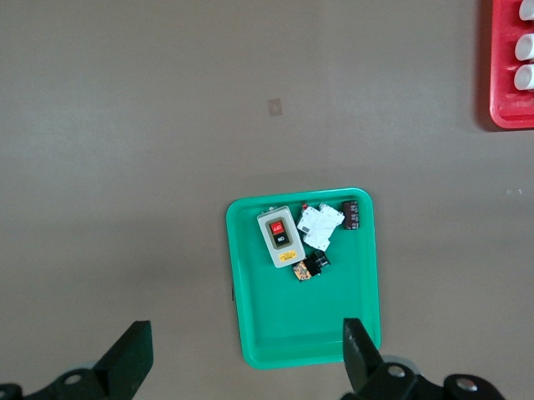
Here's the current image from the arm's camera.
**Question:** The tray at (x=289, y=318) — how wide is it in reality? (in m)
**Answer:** 0.265 m

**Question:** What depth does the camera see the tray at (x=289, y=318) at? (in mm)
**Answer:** 630 mm

